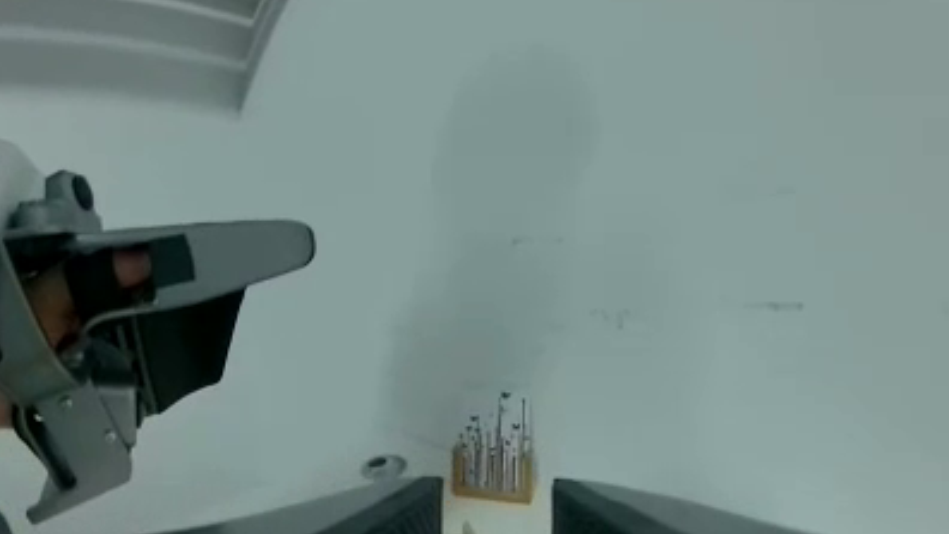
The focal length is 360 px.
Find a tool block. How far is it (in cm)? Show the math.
Location: (494, 451)
Endpoints: (454, 447), (533, 447)
Apparent size = 533 − 454 = 79 px
Physical size ≈ 9.7 cm
Distance = focal length × physical size / apparent size = 360 × 9.7 / 79 = 44.2 cm
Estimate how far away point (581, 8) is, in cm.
34.0
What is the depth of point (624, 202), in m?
0.35
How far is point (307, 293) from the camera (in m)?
0.72
